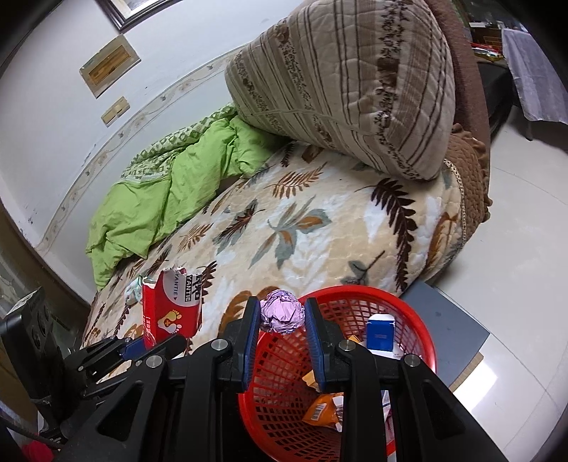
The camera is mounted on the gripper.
How far is the point at (435, 308) from where the picture was taken?
[A] 305 mm [B] 198 mm
[A]
Does the point at (325, 298) or the point at (285, 250) sit farther from the camera?
[A] the point at (285, 250) [B] the point at (325, 298)
[A]
Who's farther from the camera here, the point at (257, 293) or the point at (272, 138)?
[A] the point at (272, 138) [B] the point at (257, 293)
[A]
distance from camera to the point at (395, 354)?
[A] 199 mm [B] 293 mm [C] 432 mm
[A]
Looking at this photo, what's the depth of the point at (162, 150)?
[A] 859 mm [B] 504 mm [C] 173 mm [D] 296 mm
[A]
how far between the point at (257, 293) and the point at (435, 308)
[A] 2064 mm [B] 315 mm [C] 589 mm [D] 1103 mm
[B]
Measure how far the point at (272, 138) and the point at (325, 298) are from each other.
[A] 719 mm [B] 1370 mm [C] 2612 mm [D] 4979 mm
[A]
